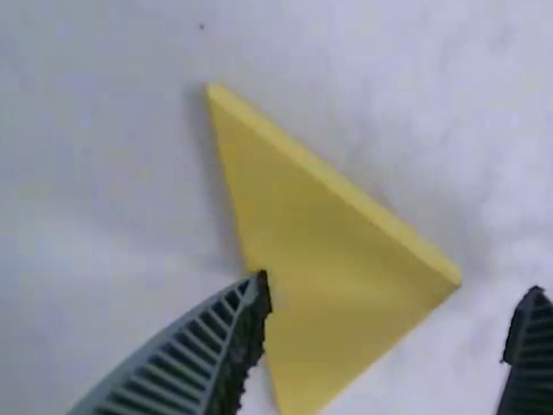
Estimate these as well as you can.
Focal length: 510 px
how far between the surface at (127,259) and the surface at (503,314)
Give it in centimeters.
I'd say 9.5cm.
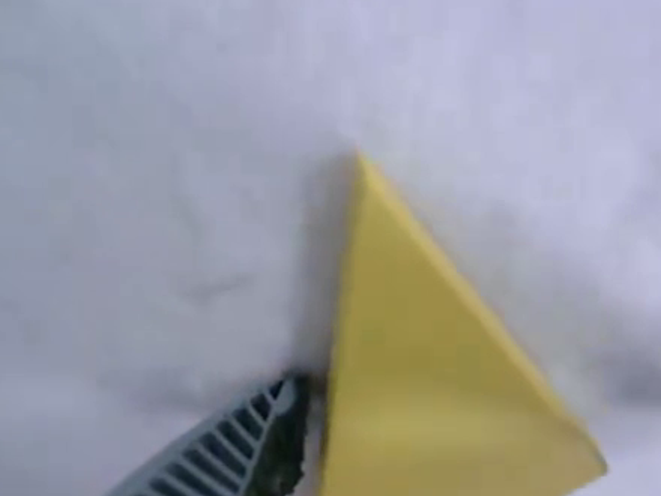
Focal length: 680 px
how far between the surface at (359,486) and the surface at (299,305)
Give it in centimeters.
I'd say 3.9cm.
